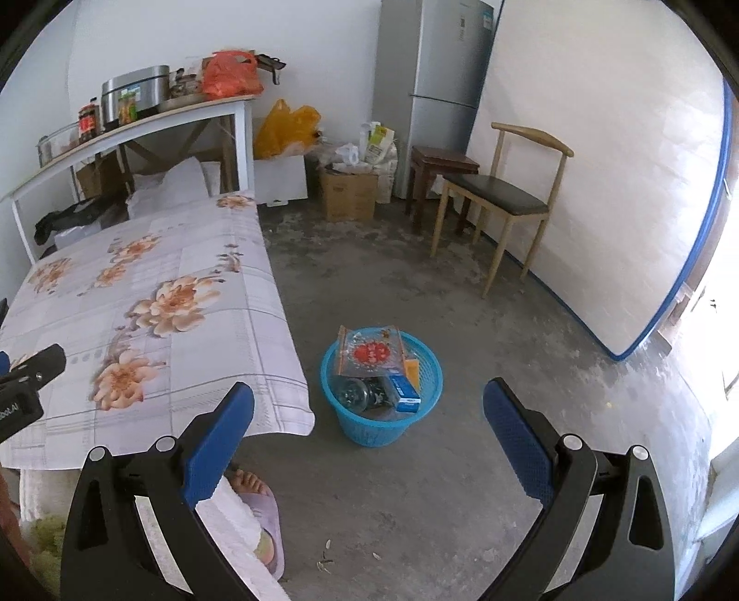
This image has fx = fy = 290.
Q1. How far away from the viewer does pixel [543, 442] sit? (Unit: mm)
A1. about 65 mm

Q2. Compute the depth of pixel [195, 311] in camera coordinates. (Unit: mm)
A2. about 296 mm

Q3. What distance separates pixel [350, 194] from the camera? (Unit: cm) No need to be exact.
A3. about 148 cm

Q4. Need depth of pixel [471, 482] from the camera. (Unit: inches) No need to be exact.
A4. about 23 in

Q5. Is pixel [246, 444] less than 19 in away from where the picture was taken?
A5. no

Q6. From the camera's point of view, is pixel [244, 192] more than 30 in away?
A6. no

